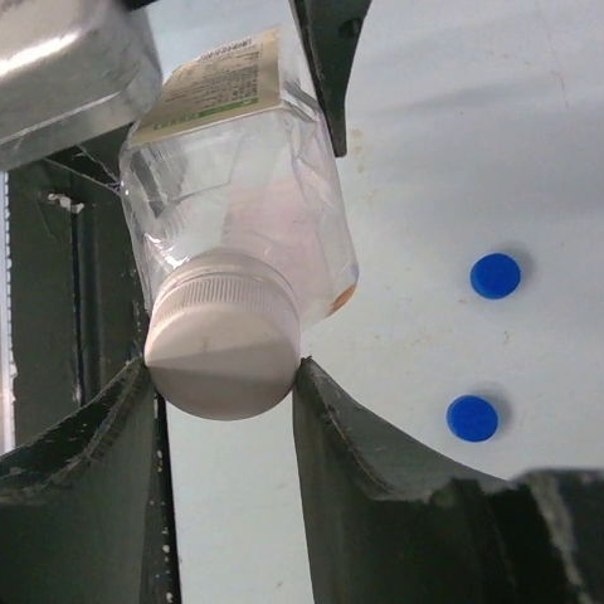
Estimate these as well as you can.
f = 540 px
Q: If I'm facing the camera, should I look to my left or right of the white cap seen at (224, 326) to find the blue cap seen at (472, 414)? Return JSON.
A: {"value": "left"}
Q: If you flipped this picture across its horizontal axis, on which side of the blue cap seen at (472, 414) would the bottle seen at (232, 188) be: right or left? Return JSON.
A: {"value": "left"}
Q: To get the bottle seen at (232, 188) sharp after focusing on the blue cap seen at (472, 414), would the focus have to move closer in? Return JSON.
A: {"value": "yes"}
